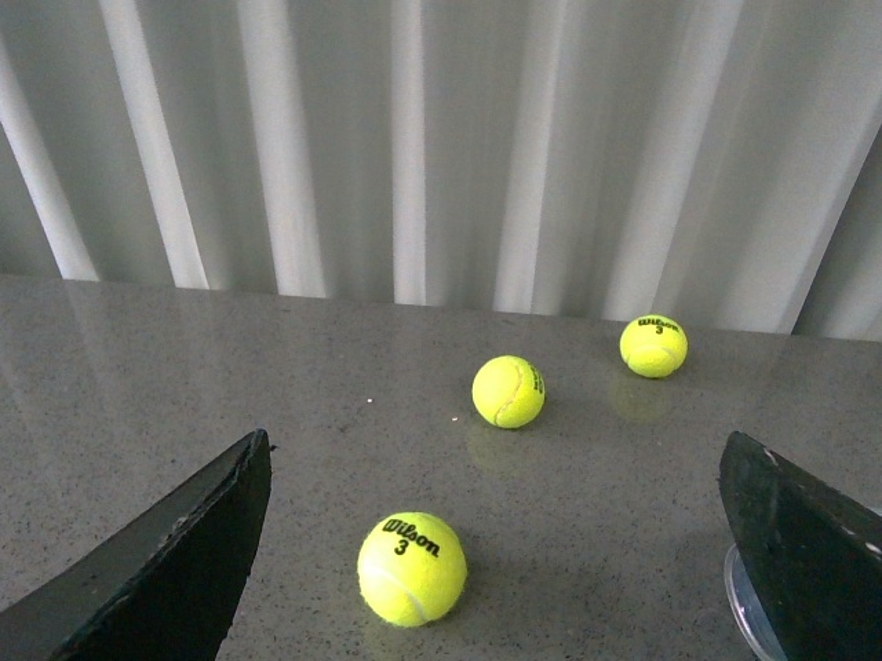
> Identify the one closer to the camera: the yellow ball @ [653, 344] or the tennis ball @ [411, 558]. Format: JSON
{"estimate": "tennis ball"}
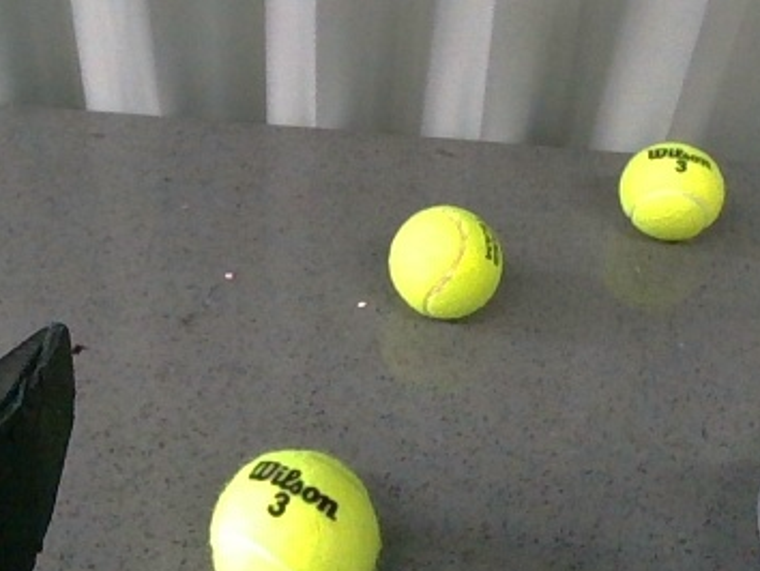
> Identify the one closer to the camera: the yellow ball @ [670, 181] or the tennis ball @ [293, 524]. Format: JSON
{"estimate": "tennis ball"}
